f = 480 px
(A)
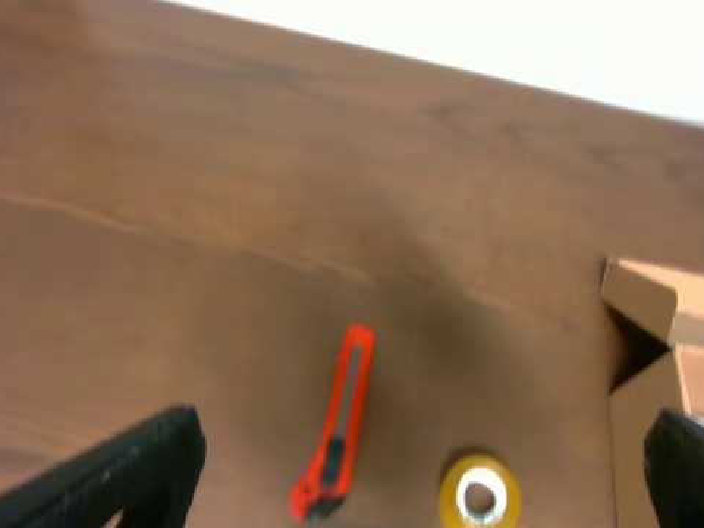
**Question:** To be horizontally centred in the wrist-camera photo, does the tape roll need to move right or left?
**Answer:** left

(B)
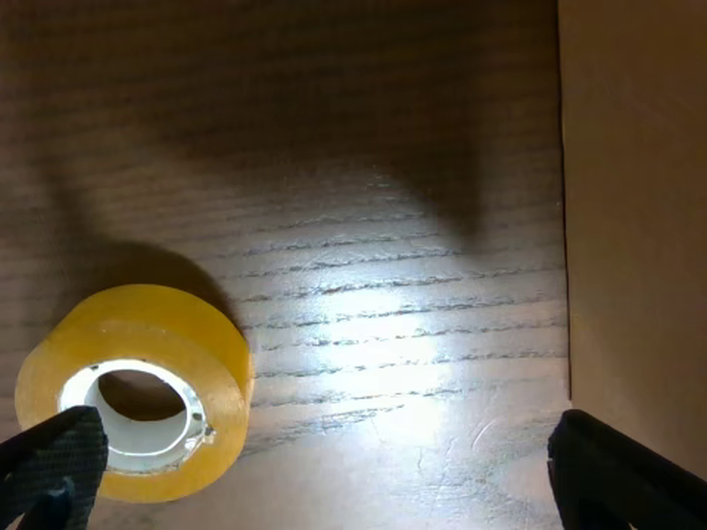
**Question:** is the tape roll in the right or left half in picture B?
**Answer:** left

